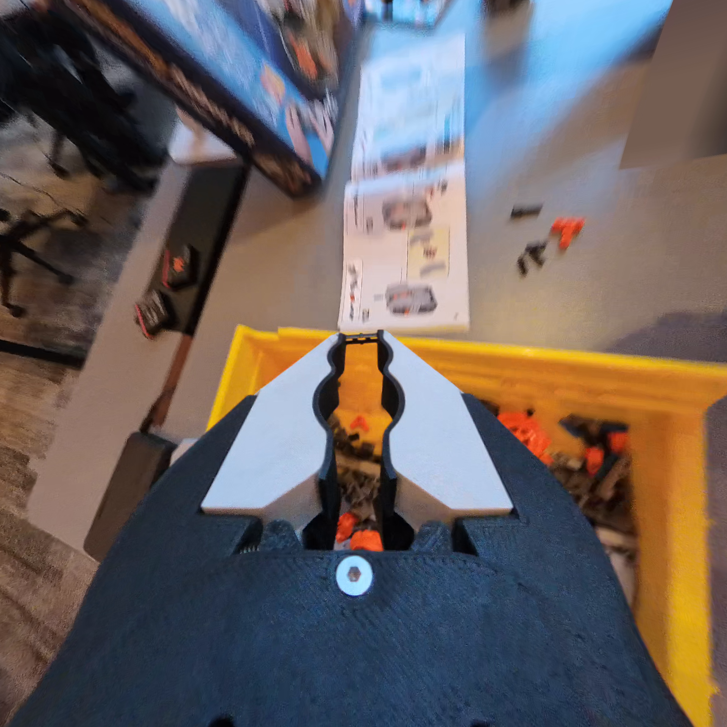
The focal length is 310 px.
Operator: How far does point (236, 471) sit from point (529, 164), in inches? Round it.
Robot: About 14 in.
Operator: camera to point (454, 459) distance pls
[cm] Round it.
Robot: Close to 7 cm.
